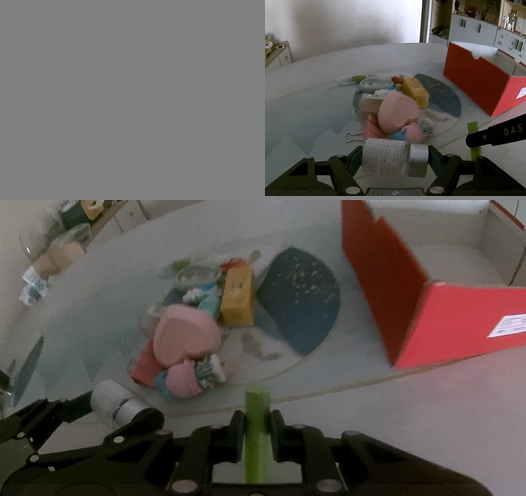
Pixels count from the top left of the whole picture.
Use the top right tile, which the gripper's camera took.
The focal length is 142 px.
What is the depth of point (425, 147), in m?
0.12
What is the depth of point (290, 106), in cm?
26.8
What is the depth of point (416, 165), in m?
0.11
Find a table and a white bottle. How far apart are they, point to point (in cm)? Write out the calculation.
Table: pixel (301, 105), depth ≈ 27.4 cm
White bottle: pixel (385, 159), depth ≈ 11.3 cm
Offset in the image plane ≈ 21.7 cm
Depth offset = 27.4 - 11.3 = 16.1 cm
Straight-line distance = √(offset in the image plane² + depth offset²) = √(21.7² + 16.1²) = 27.0 cm
